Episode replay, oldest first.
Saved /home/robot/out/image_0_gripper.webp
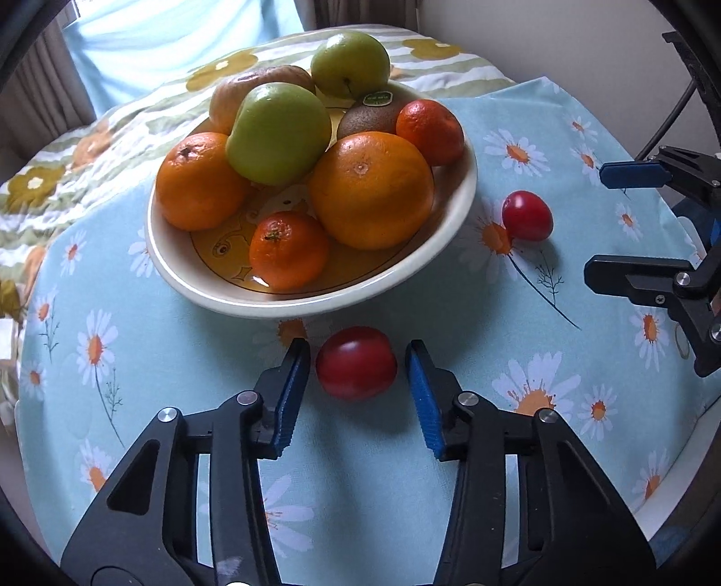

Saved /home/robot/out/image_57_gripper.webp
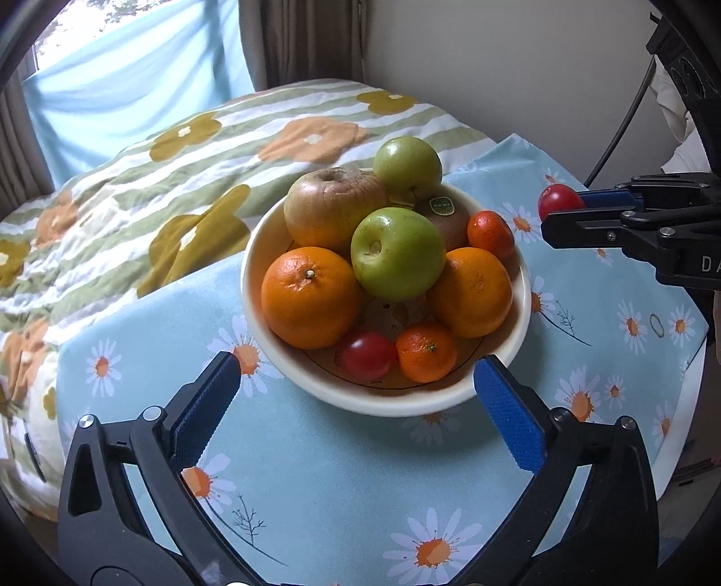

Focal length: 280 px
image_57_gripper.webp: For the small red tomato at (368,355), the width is 3 cm.
